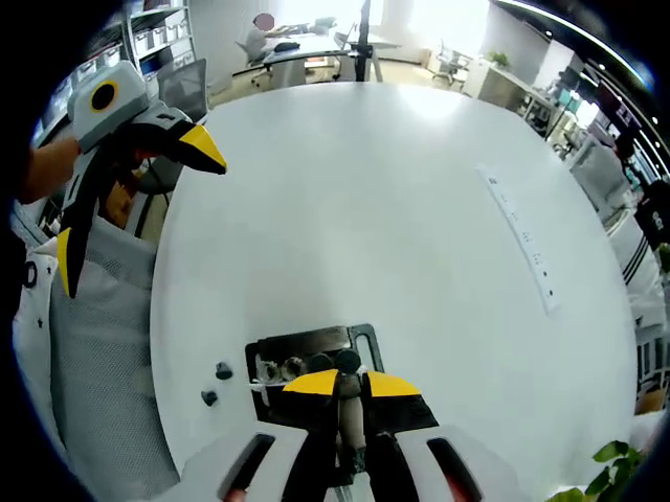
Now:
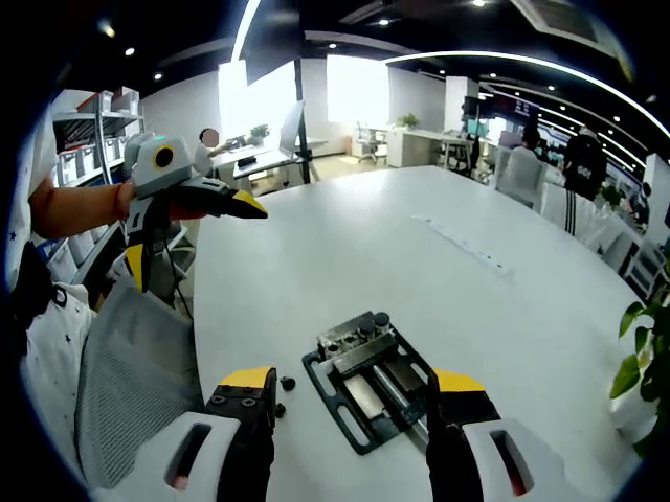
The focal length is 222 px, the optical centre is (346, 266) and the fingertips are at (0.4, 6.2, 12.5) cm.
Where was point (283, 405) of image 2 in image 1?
[215, 394]
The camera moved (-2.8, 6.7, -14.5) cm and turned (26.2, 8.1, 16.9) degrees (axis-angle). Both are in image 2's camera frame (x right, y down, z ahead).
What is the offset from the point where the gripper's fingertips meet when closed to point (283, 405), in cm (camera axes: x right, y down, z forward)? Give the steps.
Match in image 1: (215, 394)
Lens distortion: too large to triangulate
Estimated depth ≈ 21.7 cm
Right of the camera ≈ -7.4 cm
Down from the camera ≈ 16.4 cm
Offset = (right, down, depth) - fingertips = (-7.4, 16.4, 21.7) - (0.4, 6.2, 12.5) = (-7.8, 10.2, 9.2) cm
Between the fingers? no
